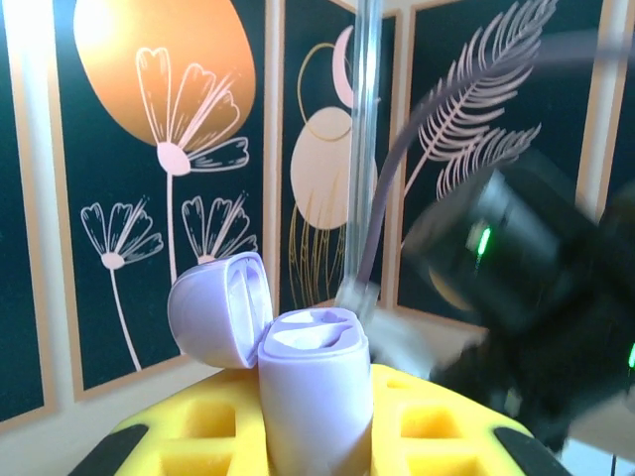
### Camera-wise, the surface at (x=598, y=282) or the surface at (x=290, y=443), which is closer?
the surface at (x=290, y=443)

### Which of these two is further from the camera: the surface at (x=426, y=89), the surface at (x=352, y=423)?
the surface at (x=426, y=89)

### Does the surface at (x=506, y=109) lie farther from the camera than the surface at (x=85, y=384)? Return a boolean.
true

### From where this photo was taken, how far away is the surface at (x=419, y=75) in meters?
around 0.779 m

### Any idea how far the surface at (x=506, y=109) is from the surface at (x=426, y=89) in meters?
around 0.162 m

